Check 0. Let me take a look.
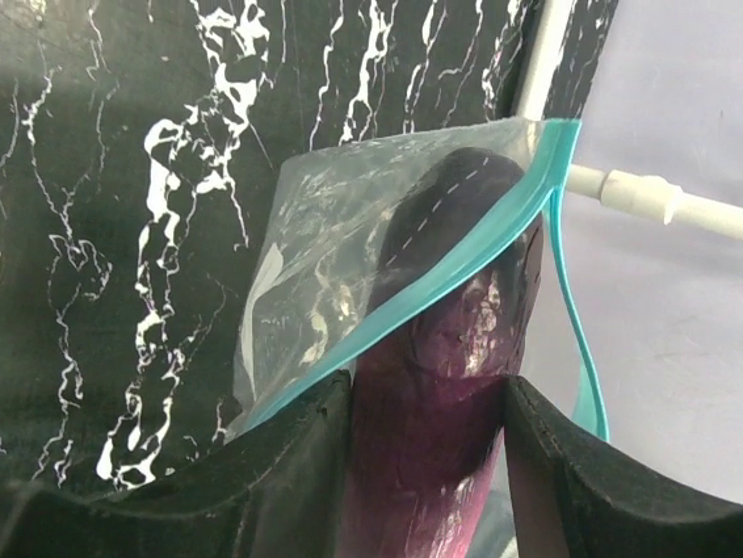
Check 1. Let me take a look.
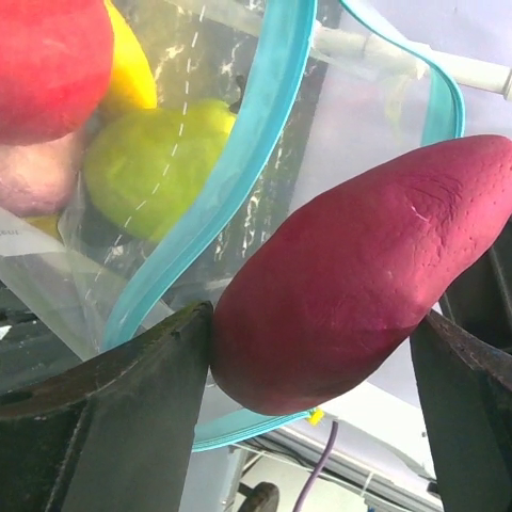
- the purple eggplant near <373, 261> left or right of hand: Right.
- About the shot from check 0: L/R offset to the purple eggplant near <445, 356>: Right 0.5cm.
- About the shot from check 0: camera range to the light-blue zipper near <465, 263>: 13.4cm.
